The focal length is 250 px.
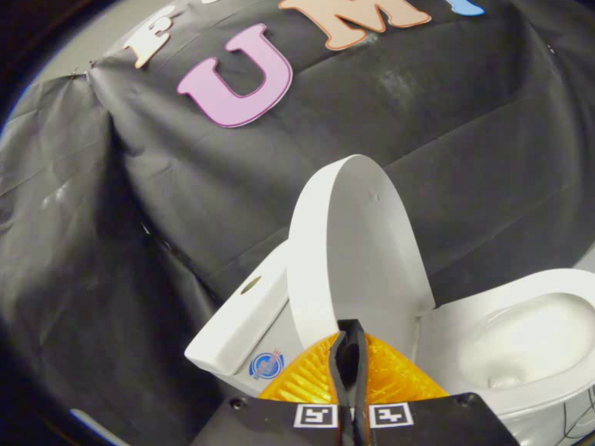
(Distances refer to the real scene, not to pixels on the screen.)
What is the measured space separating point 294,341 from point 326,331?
196 mm

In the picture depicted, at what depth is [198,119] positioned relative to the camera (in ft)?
1.953

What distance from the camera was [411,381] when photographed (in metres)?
0.074

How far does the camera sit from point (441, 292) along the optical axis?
0.653m

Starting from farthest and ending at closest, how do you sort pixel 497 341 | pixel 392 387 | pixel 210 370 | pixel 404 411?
pixel 497 341 → pixel 210 370 → pixel 392 387 → pixel 404 411

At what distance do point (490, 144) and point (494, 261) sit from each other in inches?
16.22

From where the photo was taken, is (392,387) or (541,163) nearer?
(392,387)

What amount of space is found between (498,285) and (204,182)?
97.4 cm

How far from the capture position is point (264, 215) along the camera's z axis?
0.650 m

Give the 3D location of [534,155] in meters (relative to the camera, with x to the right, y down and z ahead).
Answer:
(0.676, -0.257, 0.470)

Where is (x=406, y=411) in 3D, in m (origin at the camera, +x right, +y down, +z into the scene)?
(0.029, 0.068, 0.051)

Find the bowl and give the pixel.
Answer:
[527,343]

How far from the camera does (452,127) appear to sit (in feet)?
1.664

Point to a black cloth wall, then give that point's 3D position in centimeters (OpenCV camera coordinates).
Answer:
(181, 181), at (-33.1, -13.3, 64.7)

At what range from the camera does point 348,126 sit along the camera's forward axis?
1.814 ft

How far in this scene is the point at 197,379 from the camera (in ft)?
1.393

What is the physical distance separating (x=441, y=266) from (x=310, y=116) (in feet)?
1.940

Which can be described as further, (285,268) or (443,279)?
(443,279)

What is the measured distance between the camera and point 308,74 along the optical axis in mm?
514

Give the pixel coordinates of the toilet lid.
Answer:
[352, 252]

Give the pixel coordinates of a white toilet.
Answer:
(550, 389)
